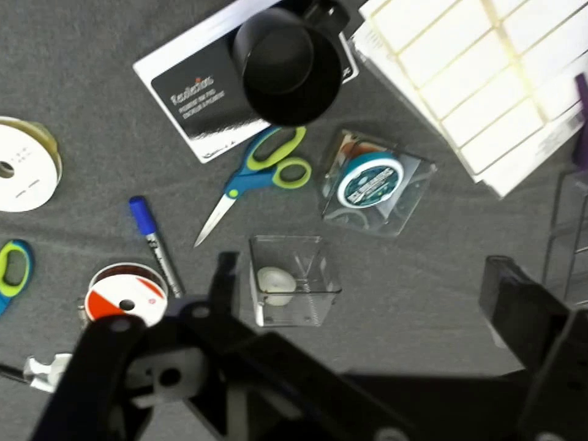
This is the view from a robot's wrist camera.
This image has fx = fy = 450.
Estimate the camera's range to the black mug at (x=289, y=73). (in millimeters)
431 millimeters.
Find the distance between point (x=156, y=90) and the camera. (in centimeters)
44 centimeters.
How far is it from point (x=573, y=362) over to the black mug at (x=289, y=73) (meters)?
0.38 meters.
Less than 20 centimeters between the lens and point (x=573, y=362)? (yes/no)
Yes.
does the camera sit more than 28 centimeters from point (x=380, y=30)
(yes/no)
Yes.
